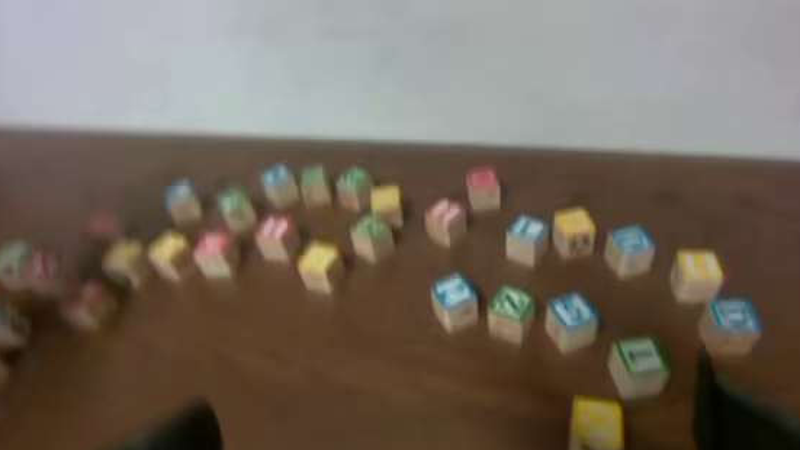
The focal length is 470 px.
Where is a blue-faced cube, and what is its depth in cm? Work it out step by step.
Pixel: (729, 325)
Edges: (730, 299), (730, 353)
Size in pixels = 353 - 299 = 54 px
Real size ≈ 4.2 cm
Distance from the camera = focal length · real size / size in pixels = 470 · 4.2 / 54 = 36.6 cm
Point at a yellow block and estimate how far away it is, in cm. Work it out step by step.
Pixel: (574, 222)
Edges: (555, 224), (591, 219)
Size in pixels = √((591 - 555)² + (224 - 219)²) = 36 px
Real size ≈ 3.4 cm
Distance from the camera = focal length · real size / size in pixels = 470 · 3.4 / 36 = 44.4 cm
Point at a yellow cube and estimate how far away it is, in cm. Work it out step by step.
Pixel: (597, 426)
Edges: (571, 430), (622, 430)
Size in pixels = 622 - 571 = 51 px
Real size ≈ 3.2 cm
Distance from the camera = focal length · real size / size in pixels = 470 · 3.2 / 51 = 29.5 cm
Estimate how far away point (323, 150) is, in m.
0.629
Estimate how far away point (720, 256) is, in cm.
43.9
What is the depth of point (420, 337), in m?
0.406
